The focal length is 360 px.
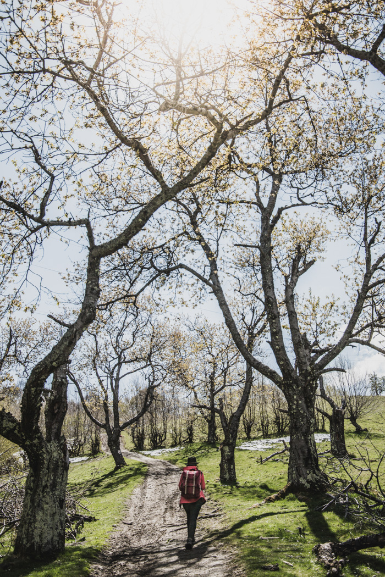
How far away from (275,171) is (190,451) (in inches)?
1188

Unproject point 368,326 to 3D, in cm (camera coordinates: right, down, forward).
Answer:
(676, 145, 1362)

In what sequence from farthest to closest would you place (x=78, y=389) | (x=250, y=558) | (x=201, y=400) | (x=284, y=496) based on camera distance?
(x=201, y=400)
(x=78, y=389)
(x=284, y=496)
(x=250, y=558)

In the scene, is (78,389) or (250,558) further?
(78,389)

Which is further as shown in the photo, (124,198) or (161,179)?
(124,198)

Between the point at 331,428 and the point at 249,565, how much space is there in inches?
531

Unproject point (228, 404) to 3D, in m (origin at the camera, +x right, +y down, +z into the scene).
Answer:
(4.19, 13.47, 41.31)

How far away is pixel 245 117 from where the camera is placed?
31.1 ft

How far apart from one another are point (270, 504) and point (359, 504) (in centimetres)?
611

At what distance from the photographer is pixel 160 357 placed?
31.0 metres

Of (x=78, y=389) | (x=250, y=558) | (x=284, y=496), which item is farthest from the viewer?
(x=78, y=389)

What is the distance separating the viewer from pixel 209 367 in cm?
3931

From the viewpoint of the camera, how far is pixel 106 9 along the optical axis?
26.6 feet

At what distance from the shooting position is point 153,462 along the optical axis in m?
31.3

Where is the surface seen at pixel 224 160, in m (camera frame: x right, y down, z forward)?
(1.06, -4.30, 11.90)

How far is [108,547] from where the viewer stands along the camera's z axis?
9742 mm

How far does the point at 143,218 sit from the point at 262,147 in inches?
249

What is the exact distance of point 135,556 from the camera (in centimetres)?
900

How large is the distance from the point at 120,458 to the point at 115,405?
4022 mm

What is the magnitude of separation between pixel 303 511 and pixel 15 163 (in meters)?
11.9

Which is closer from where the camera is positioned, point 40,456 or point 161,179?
point 40,456

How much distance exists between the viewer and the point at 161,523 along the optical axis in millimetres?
12555

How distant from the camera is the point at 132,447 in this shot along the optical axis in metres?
51.9
